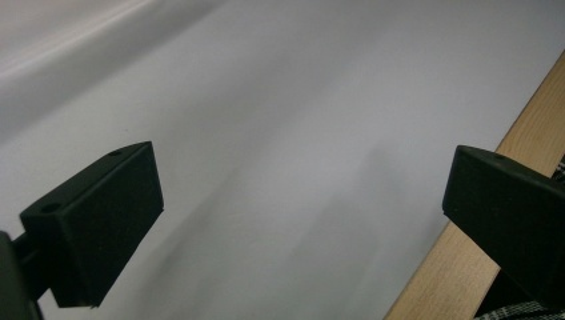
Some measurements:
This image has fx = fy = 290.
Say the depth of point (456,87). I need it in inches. 6.0 in from the camera.
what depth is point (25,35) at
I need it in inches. The camera is 5.8 in from point (25,35).
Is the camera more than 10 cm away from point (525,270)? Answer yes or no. No
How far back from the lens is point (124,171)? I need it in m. Approximately 0.070 m.
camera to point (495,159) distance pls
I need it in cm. 7.7 cm from the camera.
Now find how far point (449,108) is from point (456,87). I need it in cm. Looks like 1.6 cm.
